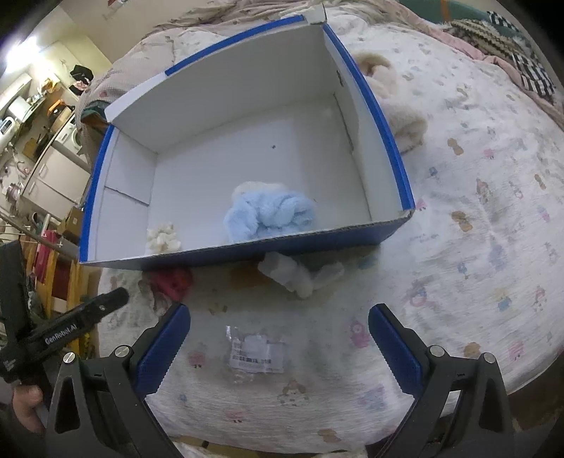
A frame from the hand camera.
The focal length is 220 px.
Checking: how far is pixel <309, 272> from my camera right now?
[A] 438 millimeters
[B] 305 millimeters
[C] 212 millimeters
[C] 212 millimeters
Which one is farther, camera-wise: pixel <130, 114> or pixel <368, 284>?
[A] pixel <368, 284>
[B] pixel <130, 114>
[B] pixel <130, 114>
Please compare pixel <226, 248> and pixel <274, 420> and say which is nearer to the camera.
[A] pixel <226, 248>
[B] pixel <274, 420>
[A] pixel <226, 248>
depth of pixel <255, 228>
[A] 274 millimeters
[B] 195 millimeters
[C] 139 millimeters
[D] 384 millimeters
[B] 195 millimeters
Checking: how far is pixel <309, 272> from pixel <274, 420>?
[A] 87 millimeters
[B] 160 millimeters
[B] 160 millimeters
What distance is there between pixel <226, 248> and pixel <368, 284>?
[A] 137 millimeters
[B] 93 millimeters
[A] 137 millimeters
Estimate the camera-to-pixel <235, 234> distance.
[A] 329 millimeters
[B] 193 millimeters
[B] 193 millimeters
